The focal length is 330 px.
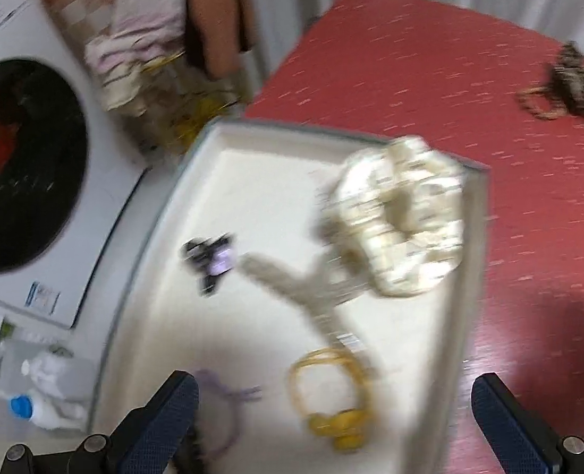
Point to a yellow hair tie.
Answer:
(330, 395)

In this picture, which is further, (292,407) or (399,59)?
(399,59)

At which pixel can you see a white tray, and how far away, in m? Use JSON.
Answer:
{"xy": [467, 257], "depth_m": 0.186}

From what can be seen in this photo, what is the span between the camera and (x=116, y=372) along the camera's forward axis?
0.188 meters

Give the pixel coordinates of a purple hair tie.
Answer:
(223, 395)

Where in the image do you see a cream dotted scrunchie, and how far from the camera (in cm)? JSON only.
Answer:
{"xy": [404, 214], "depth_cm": 18.4}

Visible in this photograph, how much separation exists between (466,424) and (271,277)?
0.159 m

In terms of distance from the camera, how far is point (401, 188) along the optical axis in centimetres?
18.7

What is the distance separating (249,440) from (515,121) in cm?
35.5

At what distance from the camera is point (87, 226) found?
840 millimetres

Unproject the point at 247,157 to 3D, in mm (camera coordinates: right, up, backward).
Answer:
(-38, 67, -268)

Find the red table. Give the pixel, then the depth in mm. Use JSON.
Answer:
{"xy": [568, 289], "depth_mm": 178}

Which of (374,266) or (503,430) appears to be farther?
(374,266)

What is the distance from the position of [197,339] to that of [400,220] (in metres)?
0.151

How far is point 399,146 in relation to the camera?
0.185 metres

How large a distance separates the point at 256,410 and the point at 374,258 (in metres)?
0.116

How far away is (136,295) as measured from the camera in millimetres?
205

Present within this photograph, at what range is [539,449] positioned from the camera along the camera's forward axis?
0.049 metres

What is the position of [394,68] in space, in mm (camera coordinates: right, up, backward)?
(101, 184, -305)

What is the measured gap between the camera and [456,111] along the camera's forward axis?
26.7cm

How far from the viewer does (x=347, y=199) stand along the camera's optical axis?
179mm

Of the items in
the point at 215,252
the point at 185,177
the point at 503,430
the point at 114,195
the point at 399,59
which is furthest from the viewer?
the point at 114,195
